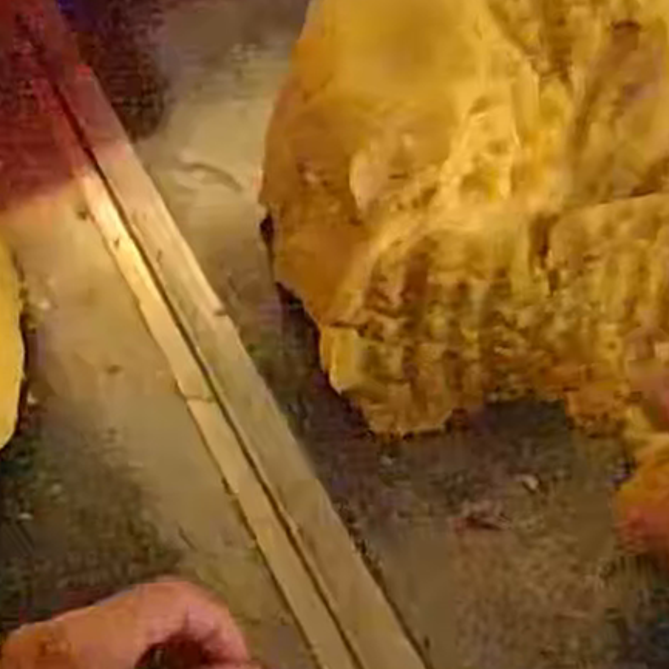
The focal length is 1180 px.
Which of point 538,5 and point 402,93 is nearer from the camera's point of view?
point 402,93

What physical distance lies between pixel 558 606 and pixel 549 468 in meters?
0.06

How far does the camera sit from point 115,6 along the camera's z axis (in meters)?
0.76

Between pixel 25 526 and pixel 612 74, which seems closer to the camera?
pixel 25 526

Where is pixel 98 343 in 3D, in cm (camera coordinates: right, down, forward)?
(-11.8, 0.5, 58.4)

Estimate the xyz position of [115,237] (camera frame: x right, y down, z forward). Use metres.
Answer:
(-0.116, -0.051, 0.618)

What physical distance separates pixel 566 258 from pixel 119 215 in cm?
23.5

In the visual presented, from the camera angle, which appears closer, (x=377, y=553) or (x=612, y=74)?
(x=377, y=553)

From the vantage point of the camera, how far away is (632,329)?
1.832 ft

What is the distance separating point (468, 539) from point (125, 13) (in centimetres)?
43.3

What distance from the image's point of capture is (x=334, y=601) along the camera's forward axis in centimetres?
50.1

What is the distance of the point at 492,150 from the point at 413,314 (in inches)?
3.28

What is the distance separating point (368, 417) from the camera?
0.54m

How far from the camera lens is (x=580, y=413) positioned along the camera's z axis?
55.1cm

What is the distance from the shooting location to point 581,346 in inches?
21.90

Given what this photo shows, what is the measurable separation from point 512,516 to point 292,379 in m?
0.12

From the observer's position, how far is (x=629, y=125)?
0.58 metres

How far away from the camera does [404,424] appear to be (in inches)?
21.38

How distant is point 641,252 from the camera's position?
21.95 inches

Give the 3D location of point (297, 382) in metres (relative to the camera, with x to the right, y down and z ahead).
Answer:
(-0.018, 0.023, 0.561)

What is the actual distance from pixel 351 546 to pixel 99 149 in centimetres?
27.7
